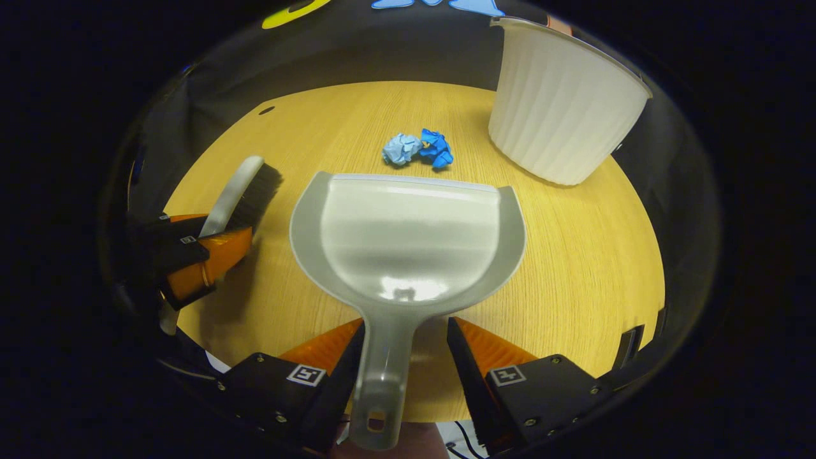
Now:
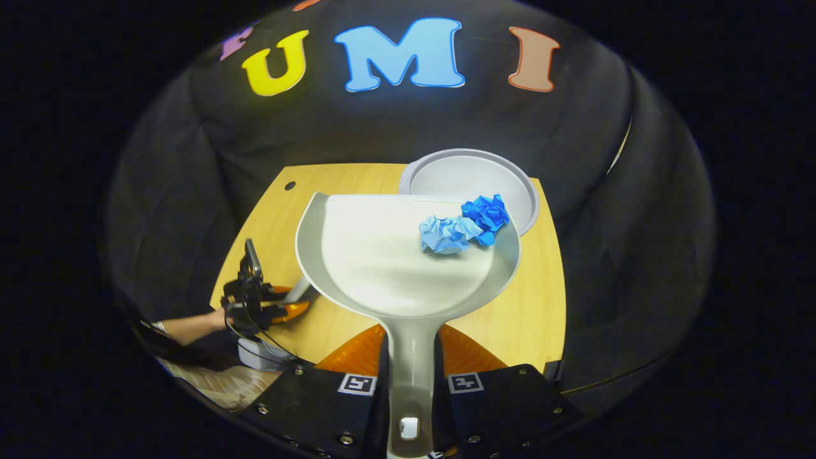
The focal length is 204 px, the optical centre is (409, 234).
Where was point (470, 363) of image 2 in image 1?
on the gripper
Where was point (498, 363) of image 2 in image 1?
on the gripper
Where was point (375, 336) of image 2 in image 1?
on the gripper
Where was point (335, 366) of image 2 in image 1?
on the gripper
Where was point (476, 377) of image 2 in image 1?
on the gripper
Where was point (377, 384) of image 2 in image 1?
on the gripper
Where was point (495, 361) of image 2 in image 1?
on the gripper
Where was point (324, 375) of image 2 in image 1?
on the gripper
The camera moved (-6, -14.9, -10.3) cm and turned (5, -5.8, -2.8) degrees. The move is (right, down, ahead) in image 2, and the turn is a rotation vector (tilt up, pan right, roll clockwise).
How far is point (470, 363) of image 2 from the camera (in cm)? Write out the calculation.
Match in image 1: it moves with the camera, so can't triangulate
Estimated depth ≈ 8.1 cm
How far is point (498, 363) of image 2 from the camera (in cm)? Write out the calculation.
Match in image 1: it moves with the camera, so can't triangulate
Estimated depth ≈ 7.8 cm
